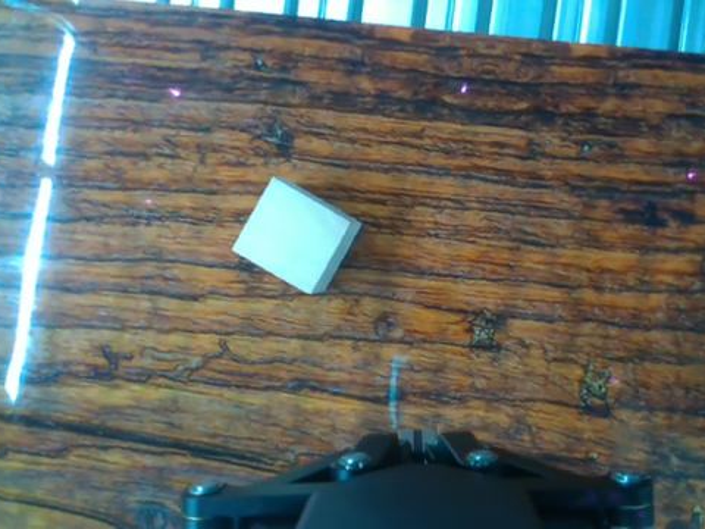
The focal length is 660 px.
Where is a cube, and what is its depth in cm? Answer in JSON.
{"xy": [298, 234], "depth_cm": 37.0}
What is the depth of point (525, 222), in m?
0.414
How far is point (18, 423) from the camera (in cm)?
41.5
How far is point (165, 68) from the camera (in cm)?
41.7
